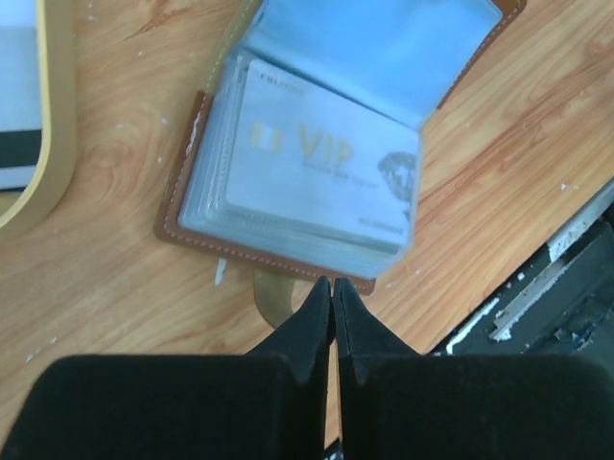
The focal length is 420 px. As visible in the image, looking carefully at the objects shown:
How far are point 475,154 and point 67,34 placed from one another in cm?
19.1

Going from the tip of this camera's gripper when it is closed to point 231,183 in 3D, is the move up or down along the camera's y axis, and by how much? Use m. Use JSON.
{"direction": "up", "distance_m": 0.037}

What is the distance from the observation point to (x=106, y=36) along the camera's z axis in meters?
0.171

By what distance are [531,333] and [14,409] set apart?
0.834 ft

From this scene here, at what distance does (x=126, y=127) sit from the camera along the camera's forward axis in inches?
6.83

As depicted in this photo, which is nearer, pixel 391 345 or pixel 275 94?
pixel 391 345

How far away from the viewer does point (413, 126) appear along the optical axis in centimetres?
18.4

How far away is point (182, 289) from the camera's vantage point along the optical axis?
181 mm

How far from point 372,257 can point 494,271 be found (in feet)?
0.289

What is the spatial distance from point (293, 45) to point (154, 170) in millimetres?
75

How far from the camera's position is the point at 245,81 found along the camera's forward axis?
154 millimetres

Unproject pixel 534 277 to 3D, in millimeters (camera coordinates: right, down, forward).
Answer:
(135, 28, 235)

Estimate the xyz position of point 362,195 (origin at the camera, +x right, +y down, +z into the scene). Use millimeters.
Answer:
(24, -14, 175)

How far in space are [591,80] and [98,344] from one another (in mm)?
303

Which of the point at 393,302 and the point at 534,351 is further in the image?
the point at 534,351

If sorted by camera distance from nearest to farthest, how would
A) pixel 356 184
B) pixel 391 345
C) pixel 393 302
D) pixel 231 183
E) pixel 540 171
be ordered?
pixel 391 345 < pixel 231 183 < pixel 356 184 < pixel 393 302 < pixel 540 171

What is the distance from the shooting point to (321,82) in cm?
16.7

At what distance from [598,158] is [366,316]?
0.231m

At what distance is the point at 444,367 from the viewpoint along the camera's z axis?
0.033 m

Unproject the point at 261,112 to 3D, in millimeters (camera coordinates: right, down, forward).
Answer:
(-17, -44, 156)

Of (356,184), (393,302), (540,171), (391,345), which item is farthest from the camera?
(540,171)

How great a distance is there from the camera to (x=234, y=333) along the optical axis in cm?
18.7

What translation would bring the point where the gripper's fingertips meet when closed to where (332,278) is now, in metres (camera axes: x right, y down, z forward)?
(0.001, 0.001, 0.035)

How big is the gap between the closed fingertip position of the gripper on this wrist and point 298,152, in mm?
54

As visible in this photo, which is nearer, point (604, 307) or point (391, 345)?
point (391, 345)

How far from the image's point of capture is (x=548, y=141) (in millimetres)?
234

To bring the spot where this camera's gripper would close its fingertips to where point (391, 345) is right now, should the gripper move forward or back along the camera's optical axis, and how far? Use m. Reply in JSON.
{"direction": "back", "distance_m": 0.064}
